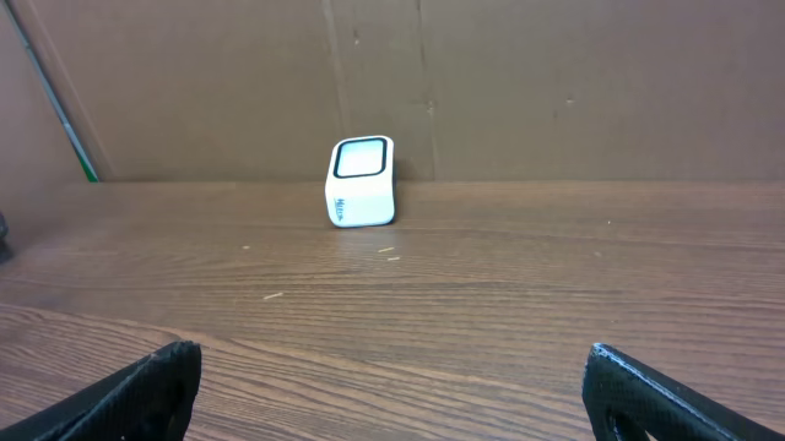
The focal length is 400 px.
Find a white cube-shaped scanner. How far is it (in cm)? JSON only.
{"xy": [358, 189], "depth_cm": 51.6}
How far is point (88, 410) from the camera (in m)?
0.063
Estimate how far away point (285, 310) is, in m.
0.401
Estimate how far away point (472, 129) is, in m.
0.596
